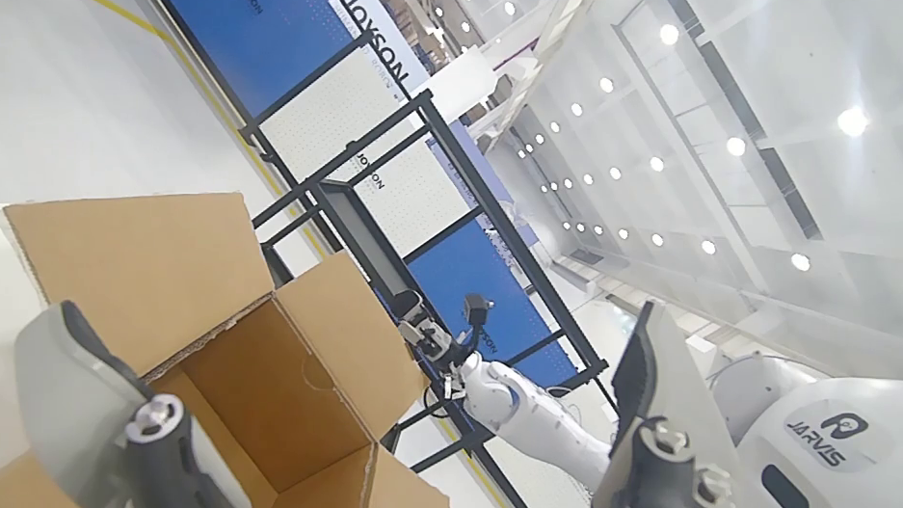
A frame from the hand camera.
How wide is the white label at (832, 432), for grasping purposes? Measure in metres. approx. 0.082 metres
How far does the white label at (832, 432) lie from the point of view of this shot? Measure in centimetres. approx. 38.7 centimetres
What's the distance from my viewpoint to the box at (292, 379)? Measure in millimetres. approx. 566 millimetres
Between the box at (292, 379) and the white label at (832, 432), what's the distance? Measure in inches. approx. 21.6 inches
